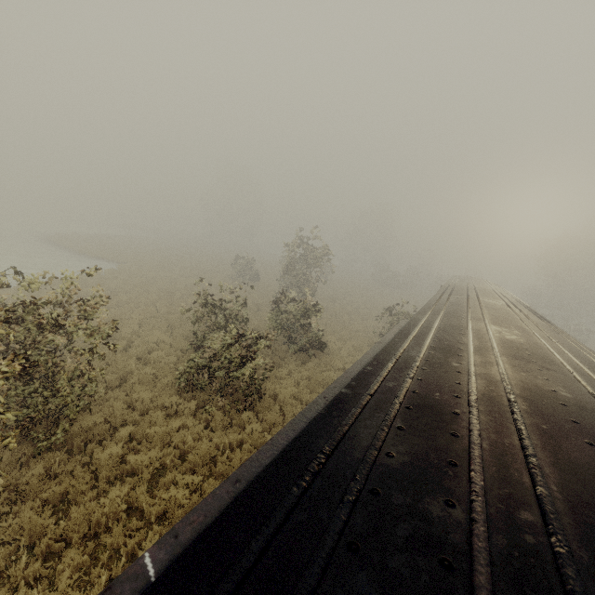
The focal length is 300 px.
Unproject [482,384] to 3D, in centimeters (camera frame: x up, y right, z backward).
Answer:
(-85, 181, -290)

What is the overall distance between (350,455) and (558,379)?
3030mm

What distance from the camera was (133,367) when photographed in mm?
11570

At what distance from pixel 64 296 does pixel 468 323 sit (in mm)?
8455

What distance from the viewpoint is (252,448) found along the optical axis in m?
8.90

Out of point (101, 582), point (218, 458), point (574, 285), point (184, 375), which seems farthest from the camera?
point (574, 285)

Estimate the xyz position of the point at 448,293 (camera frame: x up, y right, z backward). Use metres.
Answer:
(0.15, 5.58, -10.98)

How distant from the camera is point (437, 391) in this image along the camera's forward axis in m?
2.67

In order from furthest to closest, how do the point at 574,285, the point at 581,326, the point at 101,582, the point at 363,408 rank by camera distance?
the point at 574,285
the point at 581,326
the point at 101,582
the point at 363,408

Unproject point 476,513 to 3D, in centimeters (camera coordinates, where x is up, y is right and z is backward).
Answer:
(-99, 82, -136)

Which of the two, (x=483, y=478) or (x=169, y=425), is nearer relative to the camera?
(x=483, y=478)

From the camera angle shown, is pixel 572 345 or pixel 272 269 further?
pixel 272 269

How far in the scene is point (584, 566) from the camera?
1191mm

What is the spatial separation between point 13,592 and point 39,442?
2.86 metres

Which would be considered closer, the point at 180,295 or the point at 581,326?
the point at 180,295

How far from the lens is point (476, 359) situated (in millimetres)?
3639

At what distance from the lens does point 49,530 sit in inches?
225

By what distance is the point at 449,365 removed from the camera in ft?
11.0

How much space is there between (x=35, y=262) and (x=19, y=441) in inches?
950

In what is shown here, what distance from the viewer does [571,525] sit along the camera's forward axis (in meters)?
1.38
